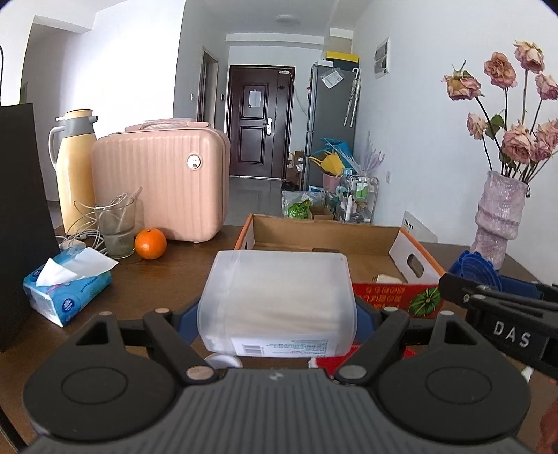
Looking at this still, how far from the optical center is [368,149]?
2303 millimetres

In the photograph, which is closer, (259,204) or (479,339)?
(479,339)

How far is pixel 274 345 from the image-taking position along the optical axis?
11.6 centimetres

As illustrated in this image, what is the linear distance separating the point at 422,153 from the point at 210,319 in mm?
1542

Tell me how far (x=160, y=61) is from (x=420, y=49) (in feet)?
7.887

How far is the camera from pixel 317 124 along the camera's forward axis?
9.189 feet

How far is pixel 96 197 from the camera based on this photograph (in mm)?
473

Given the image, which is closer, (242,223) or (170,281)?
(170,281)

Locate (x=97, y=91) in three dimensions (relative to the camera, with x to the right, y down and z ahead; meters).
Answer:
(-2.106, -1.656, 2.180)

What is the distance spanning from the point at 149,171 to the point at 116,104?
8.927 feet

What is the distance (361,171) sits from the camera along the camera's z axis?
7.323 ft

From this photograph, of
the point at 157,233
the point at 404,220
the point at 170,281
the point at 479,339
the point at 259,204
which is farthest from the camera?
the point at 259,204

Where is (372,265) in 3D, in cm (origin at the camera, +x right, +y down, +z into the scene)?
(19.2, 6.6, 50.4)

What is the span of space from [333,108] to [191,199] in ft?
8.937

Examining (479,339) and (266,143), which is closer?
(479,339)

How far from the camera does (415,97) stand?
130.6 centimetres

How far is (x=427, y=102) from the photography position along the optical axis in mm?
1171

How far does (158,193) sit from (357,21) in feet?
11.375

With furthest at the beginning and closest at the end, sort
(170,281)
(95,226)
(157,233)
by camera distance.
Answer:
(95,226)
(157,233)
(170,281)

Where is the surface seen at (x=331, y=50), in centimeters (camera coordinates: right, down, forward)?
(75.1, -253.5, 292.9)

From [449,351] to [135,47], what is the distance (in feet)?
10.718

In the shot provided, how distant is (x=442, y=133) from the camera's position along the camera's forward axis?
105.7 cm

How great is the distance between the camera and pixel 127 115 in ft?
7.598
